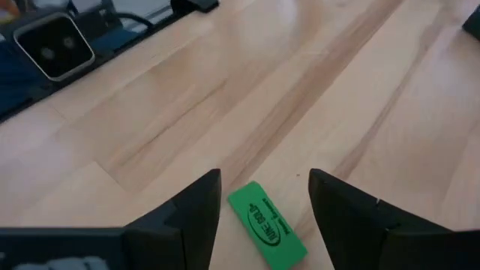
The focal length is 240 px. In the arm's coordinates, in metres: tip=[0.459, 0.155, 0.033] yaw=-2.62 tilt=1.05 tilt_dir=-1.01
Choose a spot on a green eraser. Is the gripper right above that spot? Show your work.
Green eraser: at (282, 248)
Spot straight below the gripper: (264, 204)
Gap right in the picture ≈ 0.008 m
Gap up in the picture ≈ -0.023 m
Picture right, in the arm's axes = (cos(yaw), sin(yaw)) = (cos(-2.62), sin(-2.62)) = (-0.867, -0.498)
Picture up, in the arm's axes = (-sin(yaw), cos(yaw)) = (0.498, -0.867)
Move = gap right × picture right + gap up × picture up = 0.008 × (-0.867, -0.498) + (-0.023) × (0.498, -0.867) = (-0.018, 0.016) m
New position = tip + move = (0.459, 0.155) + (-0.018, 0.016) = (0.441, 0.171) m
Distance to move = √((-0.018)² + 0.016²) = 0.024 m
Lined up (within 0.02 m)? 0.024 ≥ 0.02, so no
